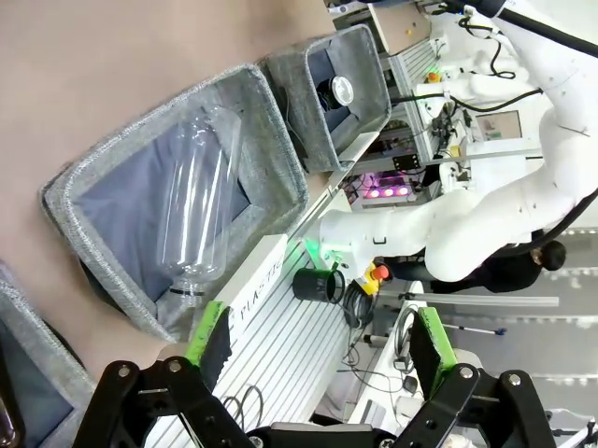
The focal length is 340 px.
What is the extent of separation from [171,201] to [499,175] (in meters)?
1.772

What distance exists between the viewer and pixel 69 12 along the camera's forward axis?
277 mm

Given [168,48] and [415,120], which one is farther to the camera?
[415,120]

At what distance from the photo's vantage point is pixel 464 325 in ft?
8.437

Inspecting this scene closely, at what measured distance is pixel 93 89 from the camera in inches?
12.62

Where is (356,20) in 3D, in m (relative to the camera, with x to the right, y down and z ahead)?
(0.290, -1.053, 1.467)

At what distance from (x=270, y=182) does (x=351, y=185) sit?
2032 millimetres

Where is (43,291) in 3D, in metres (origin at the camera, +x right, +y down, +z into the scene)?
(-0.266, 0.065, 0.278)

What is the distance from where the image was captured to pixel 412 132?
1732 mm

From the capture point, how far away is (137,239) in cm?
36.6

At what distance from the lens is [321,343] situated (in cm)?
90.8

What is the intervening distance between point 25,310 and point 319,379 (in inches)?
32.98

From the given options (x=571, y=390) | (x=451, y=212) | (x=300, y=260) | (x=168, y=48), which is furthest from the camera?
(x=571, y=390)

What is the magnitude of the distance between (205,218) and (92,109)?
0.206 m

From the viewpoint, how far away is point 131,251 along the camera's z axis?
35.9 cm

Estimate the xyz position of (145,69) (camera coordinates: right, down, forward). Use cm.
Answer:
(-19.8, -20.5, 37.2)

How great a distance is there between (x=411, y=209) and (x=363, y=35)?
416mm

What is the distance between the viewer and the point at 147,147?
374 millimetres

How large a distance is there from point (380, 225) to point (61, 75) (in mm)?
710

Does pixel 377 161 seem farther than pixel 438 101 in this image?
Yes

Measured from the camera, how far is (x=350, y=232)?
83.6 centimetres

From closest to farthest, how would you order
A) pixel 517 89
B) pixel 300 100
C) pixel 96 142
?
pixel 96 142 < pixel 300 100 < pixel 517 89

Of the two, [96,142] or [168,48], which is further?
[168,48]
